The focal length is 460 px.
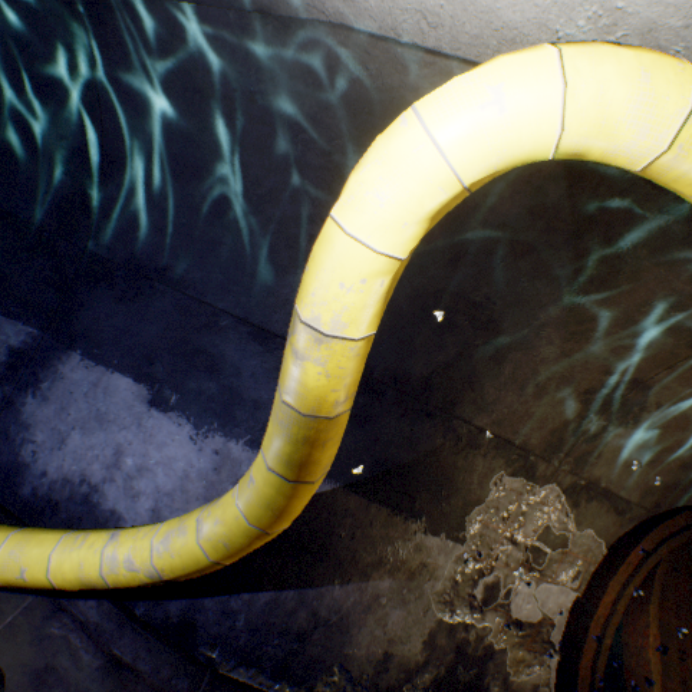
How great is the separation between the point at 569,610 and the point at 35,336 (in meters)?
6.01

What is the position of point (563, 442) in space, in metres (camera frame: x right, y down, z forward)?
(1.97, 0.87, 4.00)

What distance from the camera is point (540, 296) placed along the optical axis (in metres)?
3.22

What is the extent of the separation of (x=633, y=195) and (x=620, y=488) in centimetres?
313

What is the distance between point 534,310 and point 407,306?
3.12 feet

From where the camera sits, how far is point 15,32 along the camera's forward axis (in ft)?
13.3

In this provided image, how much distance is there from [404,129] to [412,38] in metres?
0.77

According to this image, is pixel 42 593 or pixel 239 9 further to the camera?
pixel 42 593

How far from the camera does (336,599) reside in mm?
3712

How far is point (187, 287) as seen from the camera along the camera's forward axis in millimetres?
4426

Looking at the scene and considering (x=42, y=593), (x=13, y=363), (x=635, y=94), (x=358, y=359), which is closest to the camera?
(x=635, y=94)

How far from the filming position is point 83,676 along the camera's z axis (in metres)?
3.56

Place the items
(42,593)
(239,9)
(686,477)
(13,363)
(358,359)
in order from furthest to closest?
(13,363) → (686,477) → (42,593) → (239,9) → (358,359)

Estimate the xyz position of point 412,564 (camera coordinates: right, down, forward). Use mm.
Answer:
(564, 1804, 3793)

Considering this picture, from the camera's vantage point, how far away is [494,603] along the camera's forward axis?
162 inches

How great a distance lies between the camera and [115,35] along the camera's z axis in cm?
357

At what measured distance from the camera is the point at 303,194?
3.50 meters

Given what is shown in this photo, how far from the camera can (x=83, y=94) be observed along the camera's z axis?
13.8 feet

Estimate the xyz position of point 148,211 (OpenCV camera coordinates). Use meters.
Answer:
(-1.84, -1.27, 4.49)

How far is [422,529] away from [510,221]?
8.28 ft

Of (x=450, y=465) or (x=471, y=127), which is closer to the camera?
(x=471, y=127)

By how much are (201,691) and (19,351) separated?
3622mm

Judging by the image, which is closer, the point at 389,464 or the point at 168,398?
the point at 389,464
